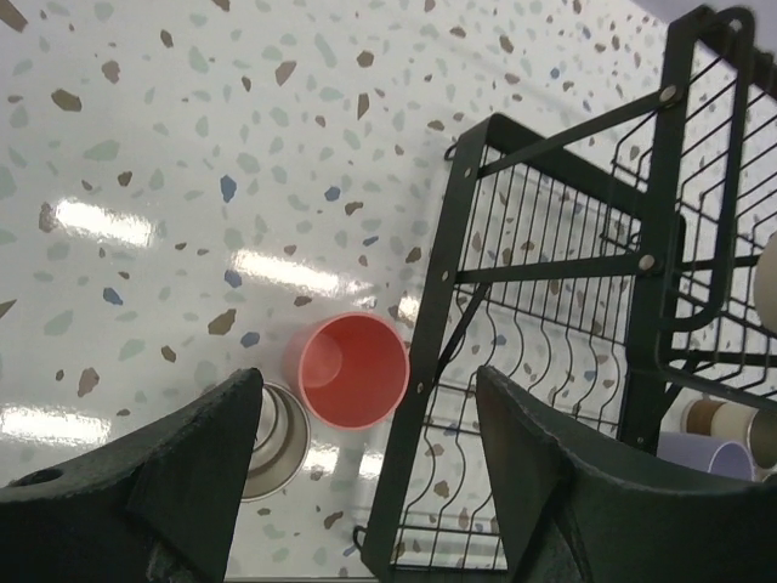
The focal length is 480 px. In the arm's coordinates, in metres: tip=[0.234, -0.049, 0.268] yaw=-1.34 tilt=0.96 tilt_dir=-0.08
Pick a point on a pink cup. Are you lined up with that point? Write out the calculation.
Pink cup: pixel (346, 364)
Spot straight below the gripper: (252, 341)
Gap right in the picture ≈ 0.075 m
Gap up in the picture ≈ -0.020 m
Picture right, in the arm's axes = (cos(yaw), sin(yaw)) = (cos(-1.34), sin(-1.34)) = (0.229, -0.973)
Picture up, in the arm's axes = (-sin(yaw), cos(yaw)) = (0.973, 0.229)
Move = gap right × picture right + gap up × picture up = 0.075 × (0.229, -0.973) + (-0.020) × (0.973, 0.229) = (-0.002, -0.078) m
Goal = tip + move = (0.234, -0.049) + (-0.002, -0.078) = (0.232, -0.127) m
Distance to move = √((-0.002)² + (-0.078)²) = 0.078 m
Lined up (within 0.02 m)? 0.078 ≥ 0.02, so no
